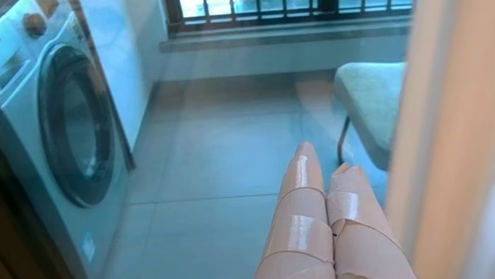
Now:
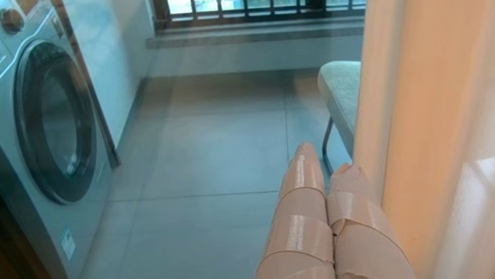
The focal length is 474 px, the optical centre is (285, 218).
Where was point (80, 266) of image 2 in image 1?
[100, 268]
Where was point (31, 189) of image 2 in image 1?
[54, 191]
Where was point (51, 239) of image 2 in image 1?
[73, 242]
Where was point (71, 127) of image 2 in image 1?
[90, 130]
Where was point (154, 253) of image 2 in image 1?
[176, 256]
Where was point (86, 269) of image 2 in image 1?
[108, 271]
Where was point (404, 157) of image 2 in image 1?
[441, 159]
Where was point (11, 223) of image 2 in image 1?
[35, 227]
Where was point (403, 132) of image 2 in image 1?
[440, 133]
